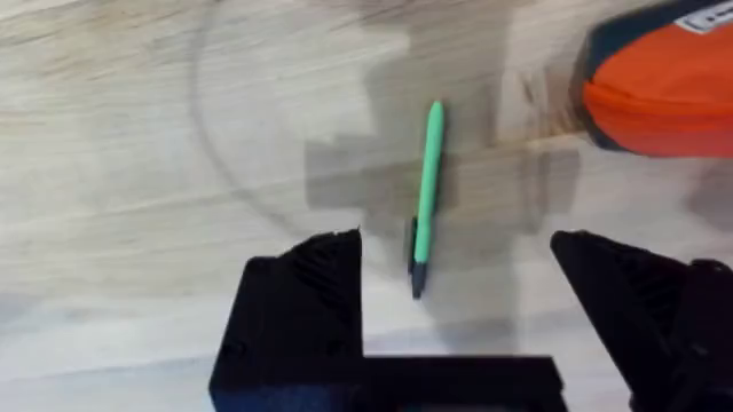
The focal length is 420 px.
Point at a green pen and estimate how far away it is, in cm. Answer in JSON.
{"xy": [426, 196], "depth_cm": 29.0}
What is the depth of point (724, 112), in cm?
19.1
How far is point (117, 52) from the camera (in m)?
0.272
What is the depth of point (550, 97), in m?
0.270
